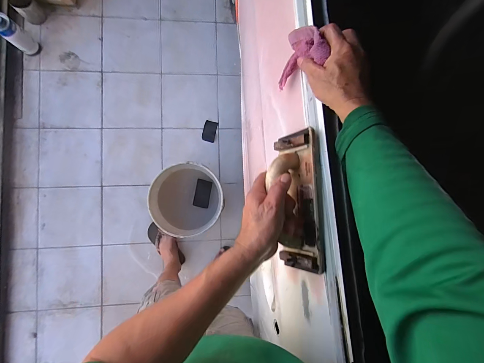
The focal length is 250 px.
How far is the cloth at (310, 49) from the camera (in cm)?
41.0
